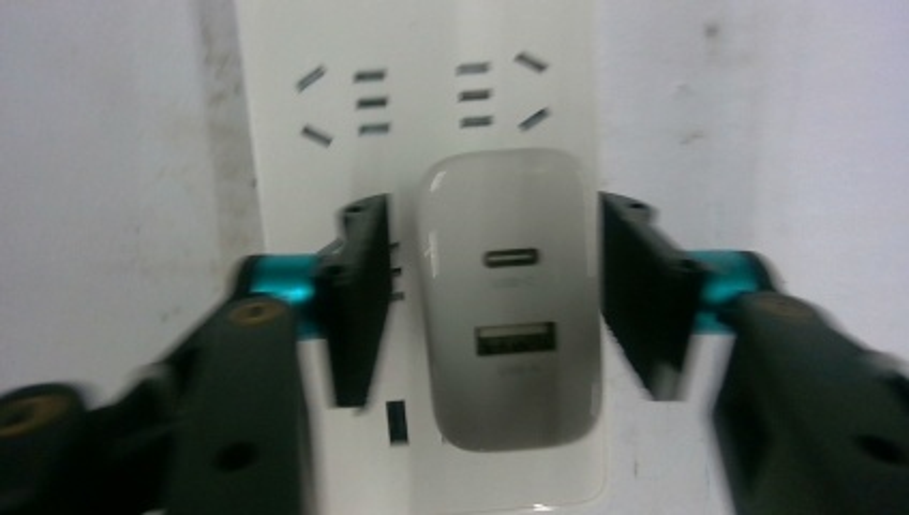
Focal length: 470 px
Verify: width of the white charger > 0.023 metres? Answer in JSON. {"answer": true}
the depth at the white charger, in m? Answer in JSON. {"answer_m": 0.094}
